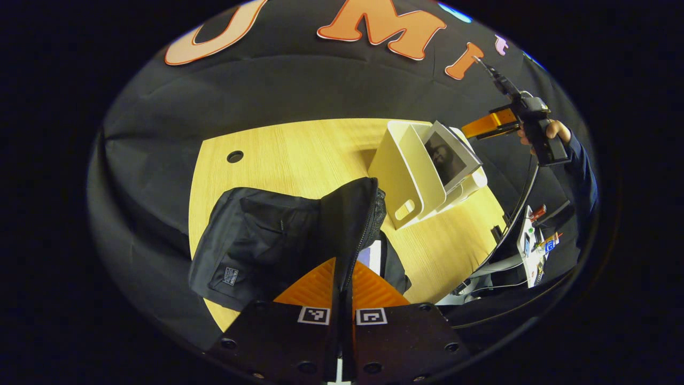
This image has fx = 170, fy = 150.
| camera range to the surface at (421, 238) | 0.427 meters |
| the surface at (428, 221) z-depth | 0.459 meters |
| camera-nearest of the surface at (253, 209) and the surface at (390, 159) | the surface at (253, 209) |
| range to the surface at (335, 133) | 0.568 meters |
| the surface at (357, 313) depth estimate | 0.062 meters |
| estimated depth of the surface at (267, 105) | 0.426 meters |
